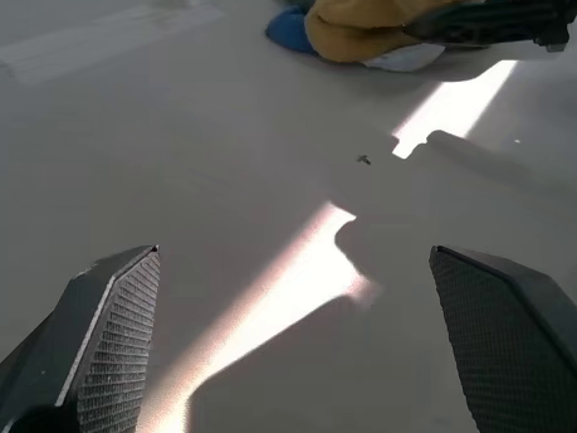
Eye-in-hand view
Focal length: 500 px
The camera sees the surface at column 498, row 57 at a depth of 364 mm.
The camera sees the surface at column 278, row 312 at a depth of 179 mm.
The camera sees the surface at column 205, row 322 at a depth of 172 mm.
The camera sees the surface at column 262, row 24 at a depth of 374 mm.
The camera sees the surface at column 116, row 388 at a depth of 73 mm.
The camera sees the surface at column 500, row 273 at a depth of 82 mm.
From the look of it, the surface at column 260, row 283 is 188 mm from the camera.
